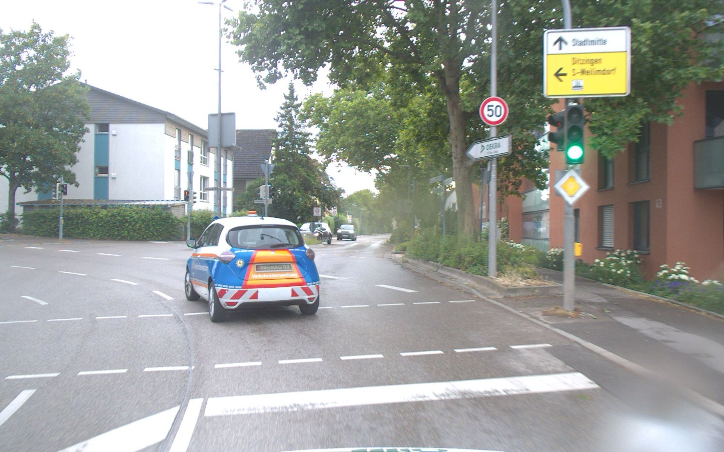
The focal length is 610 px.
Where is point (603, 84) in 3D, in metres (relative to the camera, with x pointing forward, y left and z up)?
(9.35, -3.62, 2.02)

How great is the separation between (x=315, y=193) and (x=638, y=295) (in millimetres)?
55687

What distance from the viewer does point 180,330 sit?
338 inches

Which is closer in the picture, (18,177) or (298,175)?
(18,177)

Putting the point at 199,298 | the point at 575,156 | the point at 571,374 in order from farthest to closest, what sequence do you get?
the point at 575,156
the point at 199,298
the point at 571,374

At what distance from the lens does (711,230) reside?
55.3 feet

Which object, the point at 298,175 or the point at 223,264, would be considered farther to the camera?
the point at 298,175

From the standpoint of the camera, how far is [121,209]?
36536 mm

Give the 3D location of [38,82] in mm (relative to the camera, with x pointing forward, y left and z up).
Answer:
(36411, 19686, 7959)

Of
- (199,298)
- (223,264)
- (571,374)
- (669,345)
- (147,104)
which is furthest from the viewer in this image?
(147,104)

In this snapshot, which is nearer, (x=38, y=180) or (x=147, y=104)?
(x=38, y=180)

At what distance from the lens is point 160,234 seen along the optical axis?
123 ft

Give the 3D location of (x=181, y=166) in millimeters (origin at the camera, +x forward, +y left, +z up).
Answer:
(45407, 13892, 3962)

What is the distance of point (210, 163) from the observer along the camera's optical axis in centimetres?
5222

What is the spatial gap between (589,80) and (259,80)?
30.8 ft

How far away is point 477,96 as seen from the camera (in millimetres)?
15829

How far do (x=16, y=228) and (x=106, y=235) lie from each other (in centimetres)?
563

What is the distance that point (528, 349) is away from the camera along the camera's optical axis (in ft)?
23.1

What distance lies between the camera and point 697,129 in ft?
55.4

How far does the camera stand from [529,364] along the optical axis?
6.37 meters

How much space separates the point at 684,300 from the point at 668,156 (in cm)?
769

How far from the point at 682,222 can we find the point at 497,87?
6.80 meters

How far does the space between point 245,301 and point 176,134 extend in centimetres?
3841
